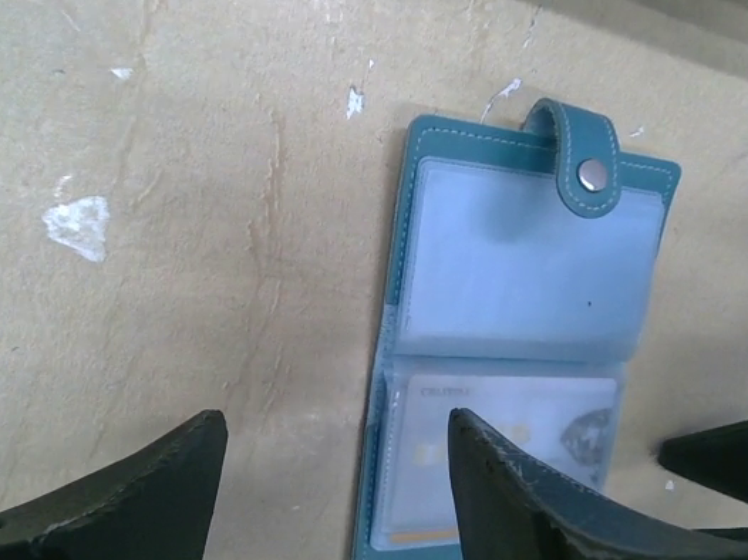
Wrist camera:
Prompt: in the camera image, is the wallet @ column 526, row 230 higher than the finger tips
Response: Yes.

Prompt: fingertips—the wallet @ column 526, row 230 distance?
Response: The gap is 3.4 in.

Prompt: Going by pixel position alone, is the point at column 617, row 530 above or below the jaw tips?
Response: The point at column 617, row 530 appears below the jaw tips in the photo.

